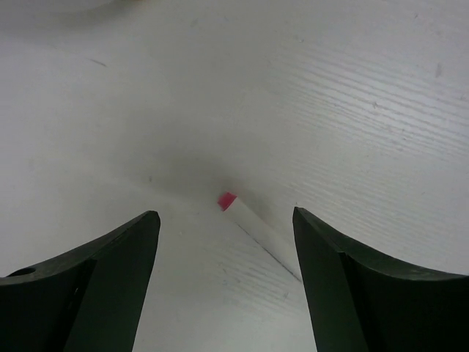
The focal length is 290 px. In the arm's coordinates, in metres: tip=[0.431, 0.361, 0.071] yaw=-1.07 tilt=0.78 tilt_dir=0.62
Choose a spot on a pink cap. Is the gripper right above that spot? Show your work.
Pink cap: at (225, 201)
Where the gripper would land: (234, 201)
Gap right in the image ≈ -0.006 m
Gap up in the image ≈ 0.000 m
Image right, in the arm's axes = (cos(yaw), sin(yaw)) = (cos(-1.07), sin(-1.07)) = (0.480, -0.877)
Image up, in the arm's axes = (-sin(yaw), cos(yaw)) = (0.877, 0.480)
Move = gap right · image right + gap up · image up = -0.006 · (0.480, -0.877) + 0.000 · (0.877, 0.480) = (-0.003, 0.005) m
New position = tip + move = (0.431, 0.361) + (-0.003, 0.005) = (0.428, 0.366) m
Length of the move = √((-0.003)² + 0.005²) = 0.006 m
Lined up (within 0.02 m)? 0.006 < 0.02, so yes
